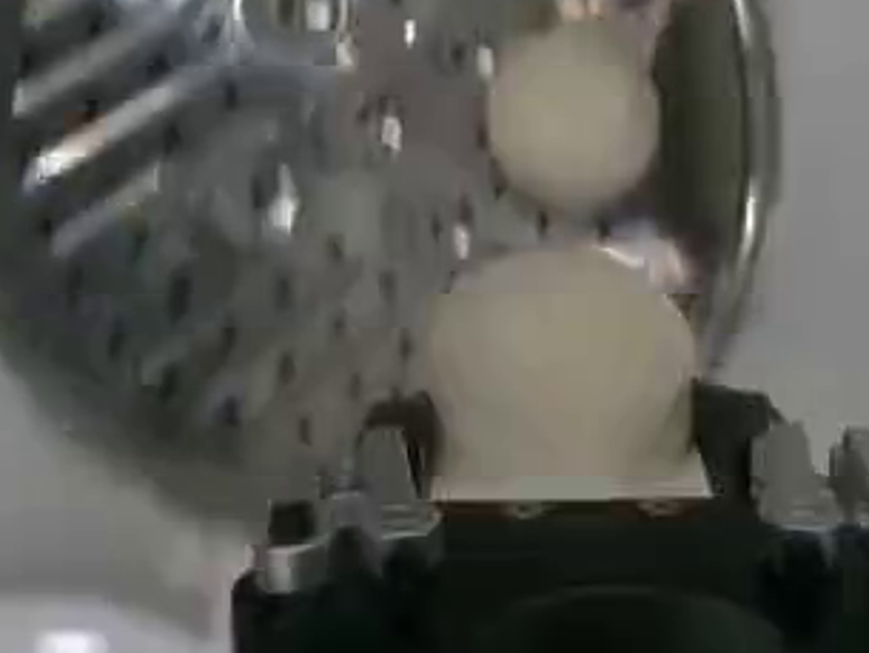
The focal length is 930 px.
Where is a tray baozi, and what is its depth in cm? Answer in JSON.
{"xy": [574, 115], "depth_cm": 36.2}
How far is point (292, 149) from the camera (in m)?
0.348
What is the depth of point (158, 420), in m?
0.312
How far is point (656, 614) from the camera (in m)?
0.110
